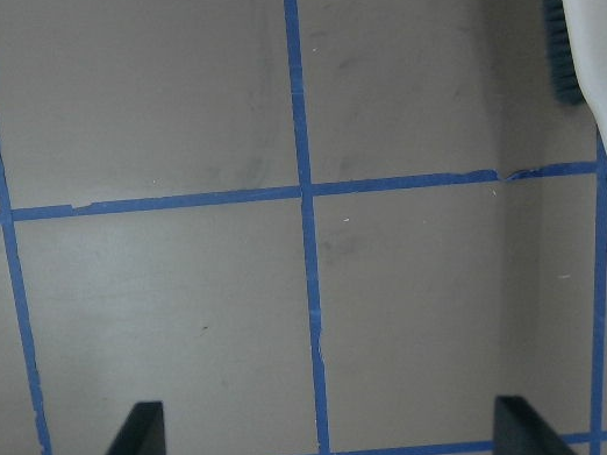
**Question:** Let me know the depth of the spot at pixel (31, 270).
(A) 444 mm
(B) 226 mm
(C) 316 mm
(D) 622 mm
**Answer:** (A) 444 mm

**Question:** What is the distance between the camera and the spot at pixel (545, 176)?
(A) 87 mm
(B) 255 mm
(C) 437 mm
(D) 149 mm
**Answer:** (C) 437 mm

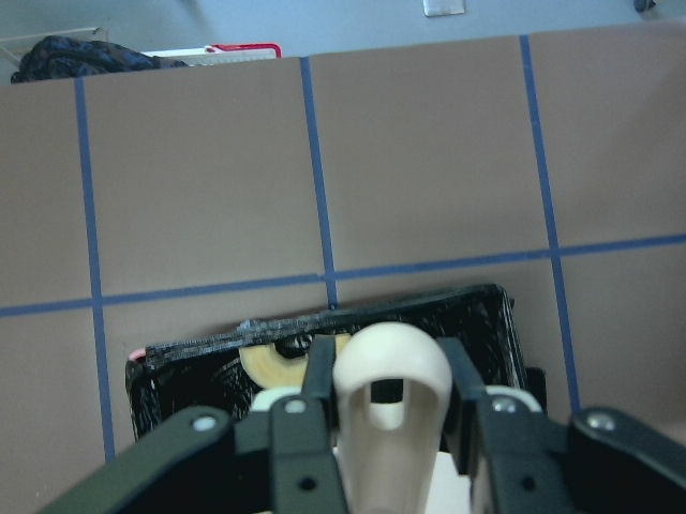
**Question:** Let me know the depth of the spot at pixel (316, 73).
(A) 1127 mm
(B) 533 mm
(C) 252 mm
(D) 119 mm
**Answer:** (B) 533 mm

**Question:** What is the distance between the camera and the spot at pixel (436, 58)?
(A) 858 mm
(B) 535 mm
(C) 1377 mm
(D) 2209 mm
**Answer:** (B) 535 mm

